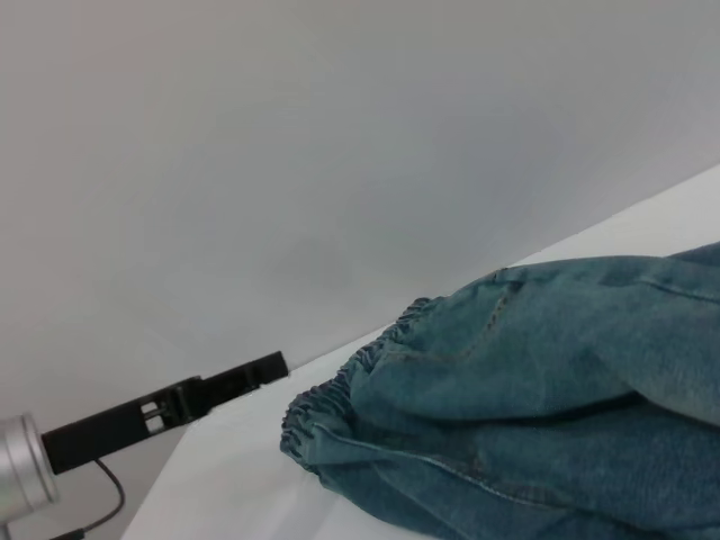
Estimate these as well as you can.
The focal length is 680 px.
d(the surface at (217,53), the surface at (72,341)) ... 50.4 centimeters.
estimated depth of the surface at (217,53) ... 42.2 centimeters.
the surface at (72,341) camera distance ... 80.1 centimeters.
camera-to-surface at (181,449) distance ... 85.5 centimeters.
the surface at (546,244) compared to the surface at (253,257), nearer ... The surface at (546,244).
the surface at (372,246) depth (from camera) ... 52.5 centimeters.
the surface at (305,313) distance from lens ... 62.6 centimeters.
